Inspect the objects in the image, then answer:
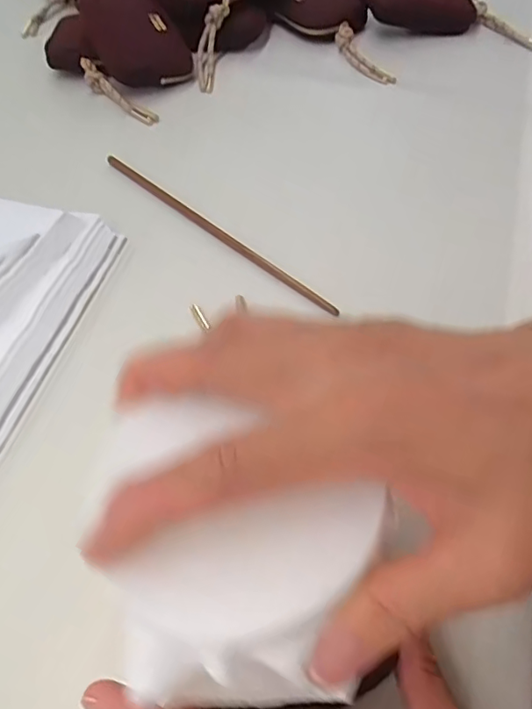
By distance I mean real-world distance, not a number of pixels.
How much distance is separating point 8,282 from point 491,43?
53.7 cm

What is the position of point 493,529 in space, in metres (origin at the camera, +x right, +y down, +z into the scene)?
(0.060, 0.046, 0.143)

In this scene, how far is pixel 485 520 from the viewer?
14.4 cm

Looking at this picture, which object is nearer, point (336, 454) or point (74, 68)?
point (336, 454)

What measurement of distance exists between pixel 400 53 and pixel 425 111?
9.4 cm

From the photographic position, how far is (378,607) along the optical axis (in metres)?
0.149

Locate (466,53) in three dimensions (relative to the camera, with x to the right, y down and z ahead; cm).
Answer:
(20.9, -31.4, 56.7)

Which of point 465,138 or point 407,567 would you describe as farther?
point 465,138

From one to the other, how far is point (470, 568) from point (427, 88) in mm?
509

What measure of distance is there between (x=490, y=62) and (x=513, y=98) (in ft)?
0.162

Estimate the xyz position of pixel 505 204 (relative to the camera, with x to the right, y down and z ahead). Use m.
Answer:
(0.252, -0.157, 0.572)

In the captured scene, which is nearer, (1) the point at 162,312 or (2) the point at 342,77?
(1) the point at 162,312

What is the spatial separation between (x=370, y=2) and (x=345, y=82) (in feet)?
0.356

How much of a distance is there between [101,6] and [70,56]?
58mm

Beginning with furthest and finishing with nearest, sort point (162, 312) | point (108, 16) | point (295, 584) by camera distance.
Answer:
point (108, 16) > point (162, 312) > point (295, 584)

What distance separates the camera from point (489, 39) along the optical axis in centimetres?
57.4

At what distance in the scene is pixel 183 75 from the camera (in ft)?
1.747

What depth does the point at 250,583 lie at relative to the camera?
5.46 inches

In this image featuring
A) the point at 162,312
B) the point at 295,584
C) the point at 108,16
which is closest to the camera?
the point at 295,584

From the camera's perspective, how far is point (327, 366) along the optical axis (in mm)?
162

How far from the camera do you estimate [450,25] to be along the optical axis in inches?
23.34

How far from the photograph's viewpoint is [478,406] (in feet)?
0.490

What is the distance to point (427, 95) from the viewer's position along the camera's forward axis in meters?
0.527
